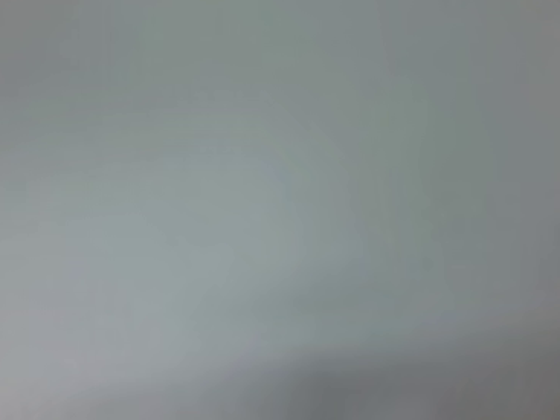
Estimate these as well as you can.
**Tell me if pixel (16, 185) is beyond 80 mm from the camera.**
yes

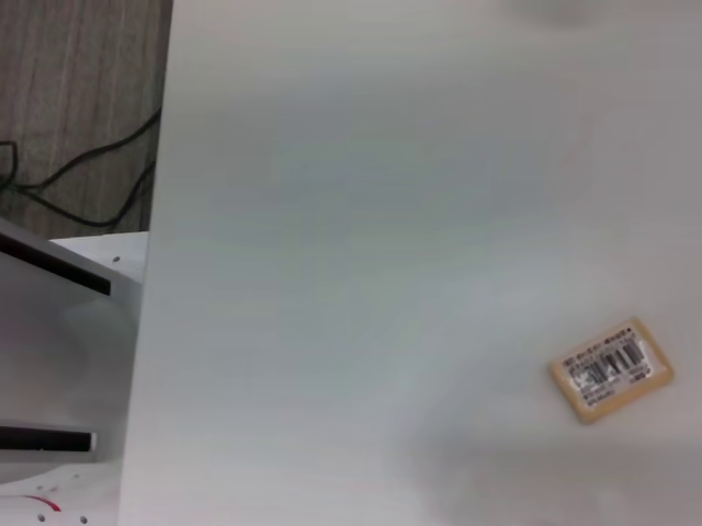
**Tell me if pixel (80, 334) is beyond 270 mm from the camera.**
yes

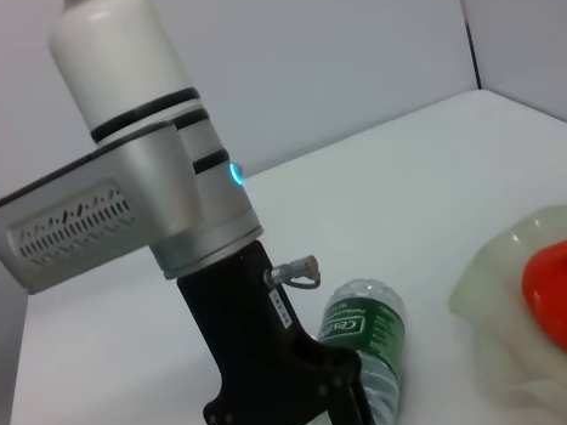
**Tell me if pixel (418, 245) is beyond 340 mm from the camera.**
yes

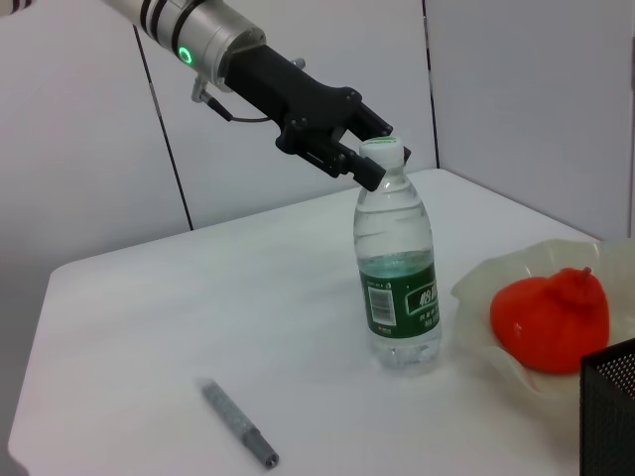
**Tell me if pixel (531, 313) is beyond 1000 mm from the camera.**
no

